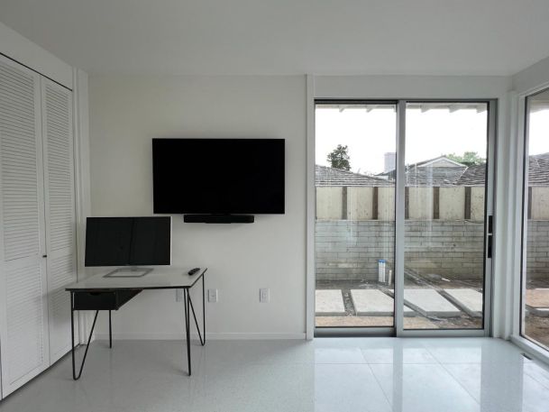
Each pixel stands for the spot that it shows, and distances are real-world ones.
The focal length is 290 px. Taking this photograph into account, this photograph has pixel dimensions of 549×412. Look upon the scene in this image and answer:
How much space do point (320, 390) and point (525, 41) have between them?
297 centimetres

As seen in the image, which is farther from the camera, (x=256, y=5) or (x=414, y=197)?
(x=414, y=197)

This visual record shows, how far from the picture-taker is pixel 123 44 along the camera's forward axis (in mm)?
2229

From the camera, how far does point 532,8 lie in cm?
179

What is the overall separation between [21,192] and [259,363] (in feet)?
7.37

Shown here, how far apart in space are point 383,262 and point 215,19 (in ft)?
8.40

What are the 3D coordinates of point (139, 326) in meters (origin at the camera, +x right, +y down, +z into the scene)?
(-1.31, 1.17, 2.85)

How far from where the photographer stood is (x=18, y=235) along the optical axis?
2.13 meters

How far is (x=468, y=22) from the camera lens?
6.36 feet

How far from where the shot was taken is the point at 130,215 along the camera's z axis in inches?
110

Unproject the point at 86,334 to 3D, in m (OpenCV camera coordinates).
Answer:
(-1.78, 1.22, 2.78)

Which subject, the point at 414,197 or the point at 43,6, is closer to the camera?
the point at 43,6

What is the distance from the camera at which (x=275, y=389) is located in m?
2.15

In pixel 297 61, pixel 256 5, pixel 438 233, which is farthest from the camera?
pixel 438 233

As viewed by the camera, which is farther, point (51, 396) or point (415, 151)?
point (415, 151)

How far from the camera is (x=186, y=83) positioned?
278 centimetres

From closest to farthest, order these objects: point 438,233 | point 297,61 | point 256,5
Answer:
1. point 256,5
2. point 297,61
3. point 438,233

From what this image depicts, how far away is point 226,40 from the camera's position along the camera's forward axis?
7.09ft

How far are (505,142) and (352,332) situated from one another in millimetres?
2371

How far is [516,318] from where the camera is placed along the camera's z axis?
282 cm

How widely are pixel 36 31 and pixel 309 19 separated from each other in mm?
1907

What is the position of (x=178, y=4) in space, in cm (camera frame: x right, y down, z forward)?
(-57, -120, 175)

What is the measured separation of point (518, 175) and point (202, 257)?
311 centimetres
